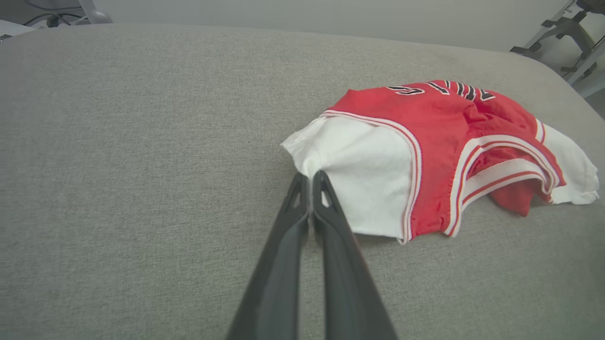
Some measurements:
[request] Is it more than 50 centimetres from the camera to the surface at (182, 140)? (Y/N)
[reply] N
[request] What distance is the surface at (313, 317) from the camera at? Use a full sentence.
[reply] The surface at (313, 317) is at a depth of 16.9 centimetres.
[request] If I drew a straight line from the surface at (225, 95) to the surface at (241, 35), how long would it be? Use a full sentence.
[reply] A string stretched from the surface at (225, 95) to the surface at (241, 35) would measure 12.9 centimetres.
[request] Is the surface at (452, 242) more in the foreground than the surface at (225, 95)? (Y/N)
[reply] Y
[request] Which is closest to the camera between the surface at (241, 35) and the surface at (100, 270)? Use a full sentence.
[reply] Between the surface at (241, 35) and the surface at (100, 270), the lens is nearest to the surface at (100, 270).
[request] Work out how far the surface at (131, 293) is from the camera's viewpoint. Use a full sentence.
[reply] The camera sees the surface at (131, 293) at a depth of 15.3 centimetres.
